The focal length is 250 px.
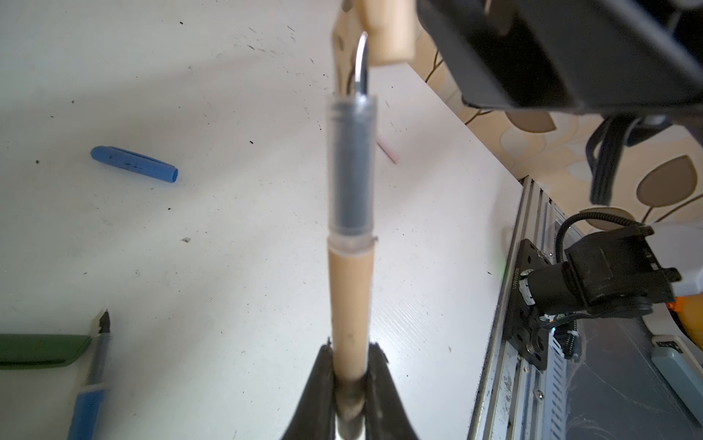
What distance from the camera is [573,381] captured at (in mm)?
348

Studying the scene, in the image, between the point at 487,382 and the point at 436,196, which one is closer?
the point at 487,382

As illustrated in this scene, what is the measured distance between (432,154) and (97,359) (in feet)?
1.486

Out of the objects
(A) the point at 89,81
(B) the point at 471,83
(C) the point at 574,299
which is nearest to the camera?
(B) the point at 471,83

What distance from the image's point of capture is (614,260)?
0.931 ft

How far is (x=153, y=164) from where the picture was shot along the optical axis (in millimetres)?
213

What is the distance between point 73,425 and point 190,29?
37.4 centimetres

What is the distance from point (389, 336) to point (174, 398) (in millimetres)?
184

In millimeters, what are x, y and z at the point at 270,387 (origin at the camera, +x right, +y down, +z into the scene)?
(-64, 124, 194)

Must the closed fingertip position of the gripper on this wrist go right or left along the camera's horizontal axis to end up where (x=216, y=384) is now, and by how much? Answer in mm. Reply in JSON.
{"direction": "left", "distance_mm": 99}

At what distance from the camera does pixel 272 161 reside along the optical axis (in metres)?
0.281

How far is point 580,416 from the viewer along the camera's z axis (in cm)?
32.5

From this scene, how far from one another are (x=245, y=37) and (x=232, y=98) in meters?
0.118

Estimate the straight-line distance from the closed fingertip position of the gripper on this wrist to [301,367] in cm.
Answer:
14.0

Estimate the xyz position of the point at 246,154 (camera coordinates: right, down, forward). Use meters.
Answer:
(-0.115, -0.066, 0.269)

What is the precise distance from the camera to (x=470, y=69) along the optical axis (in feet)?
0.237

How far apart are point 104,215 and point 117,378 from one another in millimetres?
113

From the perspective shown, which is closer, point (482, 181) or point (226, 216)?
point (226, 216)

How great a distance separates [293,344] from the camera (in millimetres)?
214

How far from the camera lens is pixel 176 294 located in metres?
0.192

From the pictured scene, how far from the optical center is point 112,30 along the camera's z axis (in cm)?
26.1

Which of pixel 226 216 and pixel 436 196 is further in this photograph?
pixel 436 196

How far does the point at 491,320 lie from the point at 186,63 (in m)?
0.485

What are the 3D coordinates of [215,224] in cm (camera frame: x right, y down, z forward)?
(-12.5, 0.5, 22.6)

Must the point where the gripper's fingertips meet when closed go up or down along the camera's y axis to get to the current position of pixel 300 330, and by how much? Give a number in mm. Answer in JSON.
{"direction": "down", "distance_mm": 43}

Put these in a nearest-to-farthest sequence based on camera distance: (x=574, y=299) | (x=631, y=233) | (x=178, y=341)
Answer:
(x=178, y=341), (x=631, y=233), (x=574, y=299)

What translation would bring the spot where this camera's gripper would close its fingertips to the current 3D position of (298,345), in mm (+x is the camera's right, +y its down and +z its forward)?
(-45, 53, 121)
